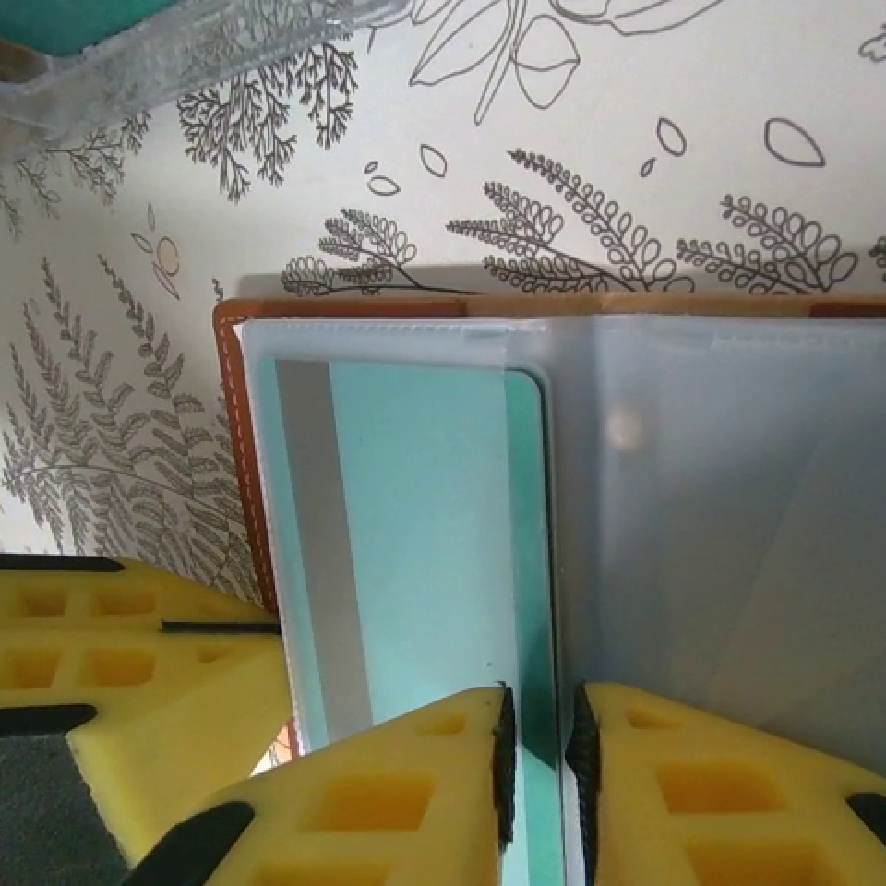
<question>How much lateral travel brings the tool tip in line with the teal card at pixel <427, 556>?</question>
<answer>It comes to 17 millimetres left.</answer>
<question>Am I supposed to move up or down in my camera frame to point at the teal card at pixel <427, 556>?</question>
<answer>In the picture, up.</answer>
<question>Please tell me the depth of the teal card at pixel <427, 556> as seen from the camera.</question>
<answer>The teal card at pixel <427, 556> sits about 102 millimetres away.</answer>
